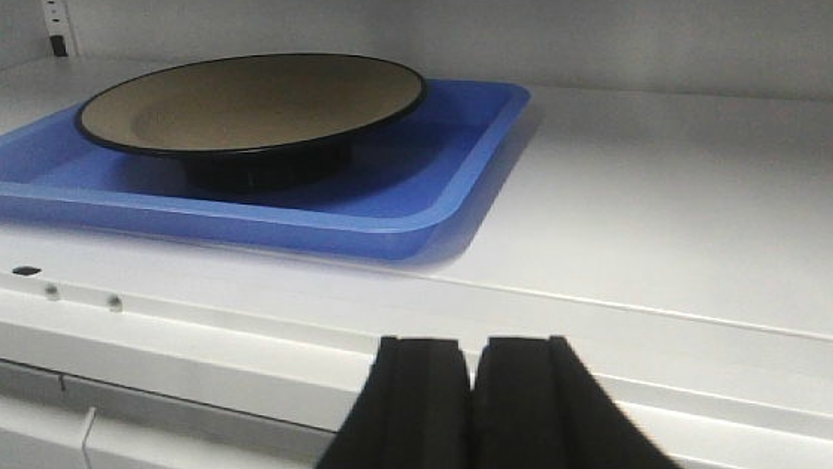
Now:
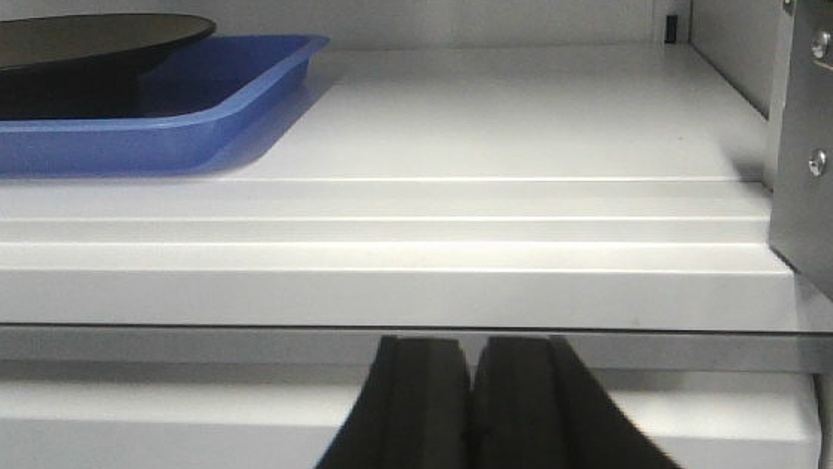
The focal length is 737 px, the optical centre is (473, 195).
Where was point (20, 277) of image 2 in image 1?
[264, 381]
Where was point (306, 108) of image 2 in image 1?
[507, 173]
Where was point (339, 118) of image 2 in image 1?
[540, 194]
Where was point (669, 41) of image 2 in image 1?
out of view
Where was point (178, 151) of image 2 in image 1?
[397, 248]
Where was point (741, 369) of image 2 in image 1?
out of view
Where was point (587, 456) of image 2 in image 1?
on the gripper
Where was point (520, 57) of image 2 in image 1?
[726, 113]
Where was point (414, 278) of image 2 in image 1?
hidden
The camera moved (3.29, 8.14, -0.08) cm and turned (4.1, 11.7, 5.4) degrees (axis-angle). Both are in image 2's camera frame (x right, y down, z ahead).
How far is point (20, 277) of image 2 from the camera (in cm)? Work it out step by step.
Same point in image 1: (264, 381)
Lens distortion: small
With the camera's turn undone = (264, 381) rotated by (-4.1, -11.7, -5.4) degrees = (106, 485)
Disparity in y = 485 - 277 = 208 px
Pixels from centre = 485 - 195 = 290 px
Depth = (focal length * move down - pixels from centre * move ahead) / disparity = (737 * 8.14 - 290 * (-0.08)) / 208 = (5999.18 - (-23.2)) / 208 = 6022.38 / 208 = 29.0 cm
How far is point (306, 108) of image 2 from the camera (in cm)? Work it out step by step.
Same point in image 1: (507, 173)
Lens distortion: small
With the camera's turn undone = (507, 173) rotated by (-4.1, -11.7, -5.4) degrees = (356, 230)
Disparity in y = 230 - 108 = 122 px
Pixels from centre = 230 - 195 = 35 px
Depth = (focal length * move down - pixels from centre * move ahead) / disparity = (737 * 8.14 - 35 * (-0.08)) / 122 = (5999.18 - (-2.8)) / 122 = 6001.98 / 122 = 49.2 cm
